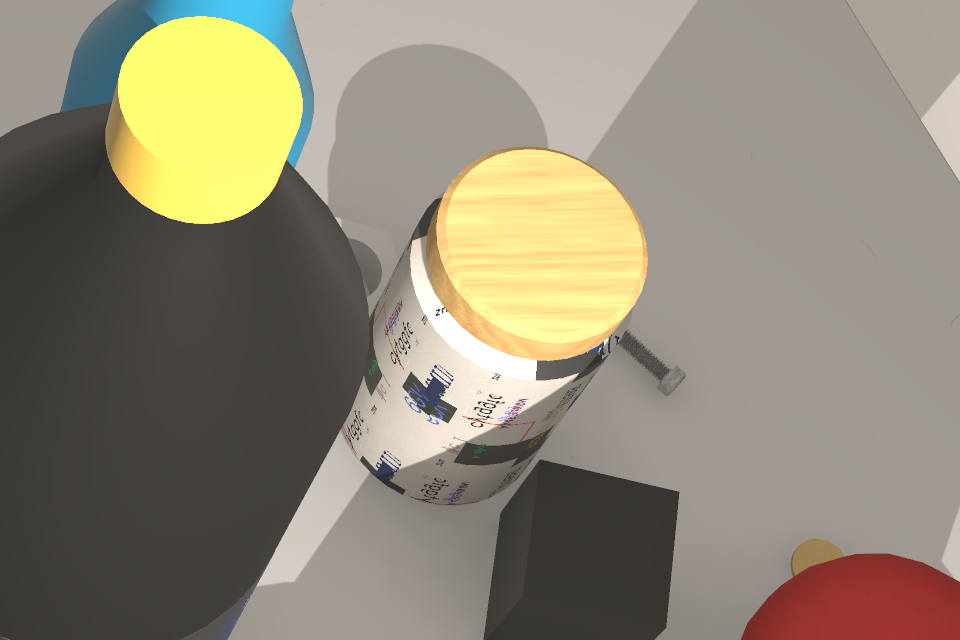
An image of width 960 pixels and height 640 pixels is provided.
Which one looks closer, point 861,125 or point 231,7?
point 231,7

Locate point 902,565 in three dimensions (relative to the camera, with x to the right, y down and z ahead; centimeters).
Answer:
(11.7, 6.8, 67.8)

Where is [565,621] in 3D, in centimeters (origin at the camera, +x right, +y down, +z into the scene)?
(2.4, 8.4, 68.1)

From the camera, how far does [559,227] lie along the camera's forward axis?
2.081 ft

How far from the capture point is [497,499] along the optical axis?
725mm

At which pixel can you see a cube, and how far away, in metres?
(582, 558), 0.678 metres

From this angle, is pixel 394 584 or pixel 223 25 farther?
pixel 394 584

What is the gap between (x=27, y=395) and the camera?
43.2 cm

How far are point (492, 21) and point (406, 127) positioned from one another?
2.07 inches

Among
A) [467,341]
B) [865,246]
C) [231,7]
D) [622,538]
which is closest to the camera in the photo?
[231,7]

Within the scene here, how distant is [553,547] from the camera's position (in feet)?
2.22

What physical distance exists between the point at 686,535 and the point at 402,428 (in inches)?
4.18

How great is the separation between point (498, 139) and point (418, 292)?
15.3cm

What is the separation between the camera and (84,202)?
0.41 metres

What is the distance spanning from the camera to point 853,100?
82.4cm

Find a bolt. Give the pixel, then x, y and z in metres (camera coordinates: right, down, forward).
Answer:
(653, 364), at (0.053, 0.014, 0.752)

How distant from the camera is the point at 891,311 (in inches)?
31.15

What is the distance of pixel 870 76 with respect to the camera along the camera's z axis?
83.0cm

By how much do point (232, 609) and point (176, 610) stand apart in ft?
0.11
